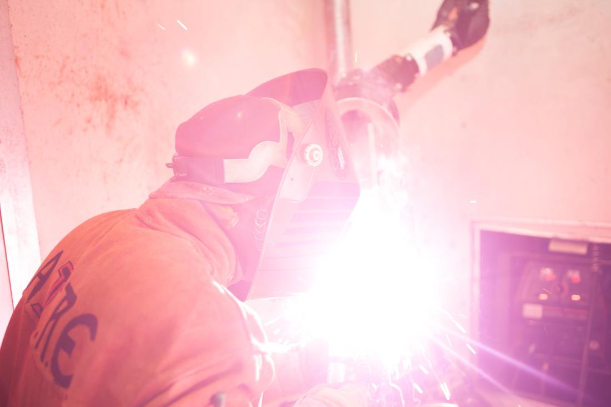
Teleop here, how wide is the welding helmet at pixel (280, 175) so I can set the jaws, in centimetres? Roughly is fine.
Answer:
That'd be about 27 cm.
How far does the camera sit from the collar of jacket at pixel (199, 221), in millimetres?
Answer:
Looks like 582 mm.
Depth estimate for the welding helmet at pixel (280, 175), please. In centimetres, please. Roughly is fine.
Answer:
The camera is 65 cm from the welding helmet at pixel (280, 175).
